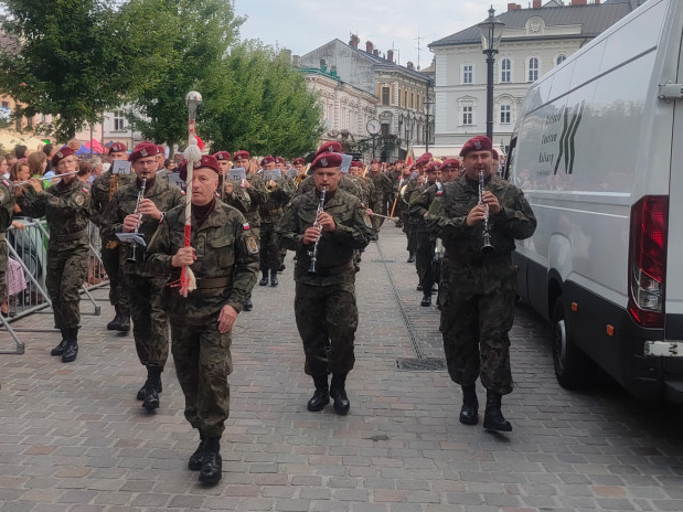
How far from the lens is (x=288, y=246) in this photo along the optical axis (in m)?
6.84

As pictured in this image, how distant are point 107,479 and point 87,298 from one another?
24.7ft

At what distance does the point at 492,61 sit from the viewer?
2217 centimetres

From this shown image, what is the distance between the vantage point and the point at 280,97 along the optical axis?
1782 inches

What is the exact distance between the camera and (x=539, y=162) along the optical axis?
970 cm

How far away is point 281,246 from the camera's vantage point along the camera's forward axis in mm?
6949

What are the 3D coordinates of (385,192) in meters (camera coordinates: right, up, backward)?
(1.30, 1.89, -25.58)

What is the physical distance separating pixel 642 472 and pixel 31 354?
236 inches

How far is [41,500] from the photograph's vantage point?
4783 millimetres

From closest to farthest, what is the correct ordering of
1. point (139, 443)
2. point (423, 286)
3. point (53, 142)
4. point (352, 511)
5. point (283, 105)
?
point (352, 511) < point (139, 443) < point (423, 286) < point (53, 142) < point (283, 105)

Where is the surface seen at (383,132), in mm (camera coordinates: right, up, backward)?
(3247, 9632, -67247)

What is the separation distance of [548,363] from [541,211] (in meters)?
1.56

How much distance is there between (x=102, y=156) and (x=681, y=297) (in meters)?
9.68

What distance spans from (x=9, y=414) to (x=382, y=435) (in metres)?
2.87

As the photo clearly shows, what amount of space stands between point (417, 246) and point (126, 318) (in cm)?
515

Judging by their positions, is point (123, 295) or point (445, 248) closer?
point (445, 248)

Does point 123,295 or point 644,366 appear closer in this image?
point 644,366

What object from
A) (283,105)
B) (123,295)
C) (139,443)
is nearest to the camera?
(139,443)

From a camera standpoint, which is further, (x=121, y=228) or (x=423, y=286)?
(x=423, y=286)

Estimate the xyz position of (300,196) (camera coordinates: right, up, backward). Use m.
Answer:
(-0.34, 0.49, -7.07)

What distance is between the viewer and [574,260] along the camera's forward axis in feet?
23.4

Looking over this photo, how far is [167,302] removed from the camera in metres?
5.45

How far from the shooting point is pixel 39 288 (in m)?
10.8
